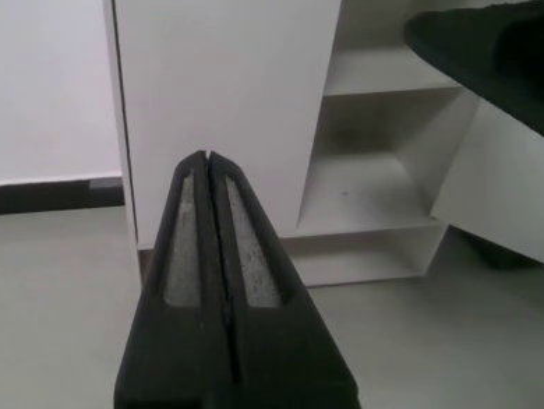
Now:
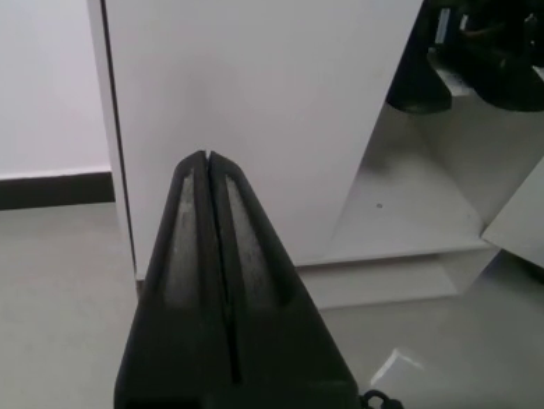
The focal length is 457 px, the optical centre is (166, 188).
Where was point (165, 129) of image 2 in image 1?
[160, 107]
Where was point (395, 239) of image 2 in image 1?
[355, 217]
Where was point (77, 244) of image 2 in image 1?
[87, 238]
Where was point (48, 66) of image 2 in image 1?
[67, 83]
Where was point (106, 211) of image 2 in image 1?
[112, 214]
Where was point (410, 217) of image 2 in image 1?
[368, 200]
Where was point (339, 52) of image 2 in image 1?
[284, 46]
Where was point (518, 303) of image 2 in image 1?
[471, 280]
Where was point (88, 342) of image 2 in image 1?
[97, 314]
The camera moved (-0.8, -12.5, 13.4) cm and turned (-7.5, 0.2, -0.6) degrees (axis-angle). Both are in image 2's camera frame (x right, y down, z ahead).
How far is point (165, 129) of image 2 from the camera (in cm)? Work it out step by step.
Same point in image 1: (160, 107)
Lens distortion: small
Corrected for the turn = (160, 107) rotated by (7.5, -0.2, 0.6) degrees = (159, 43)
Shift in y = 43 - 129 = -86 px
Pixels from centre = 43 - 188 = -145 px
Depth = (focal length * move down - pixels from centre * move ahead) / shift = (457 * (-12.5) - (-145) * 13.4) / (-86) = (-5712.5 - (-1943)) / (-86) = -3769.5 / (-86) = 43.8 cm
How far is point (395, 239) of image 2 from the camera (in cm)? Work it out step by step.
Same point in image 1: (355, 217)
Lens distortion: small
Corrected for the turn = (355, 217) rotated by (7.5, -0.2, 0.6) degrees = (353, 159)
Shift in y = 159 - 239 = -80 px
Pixels from centre = 159 - 188 = -29 px
Depth = (focal length * move down - pixels from centre * move ahead) / shift = (457 * (-12.5) - (-29) * 13.4) / (-80) = (-5712.5 - (-388.6)) / (-80) = -5323.9 / (-80) = 66.5 cm
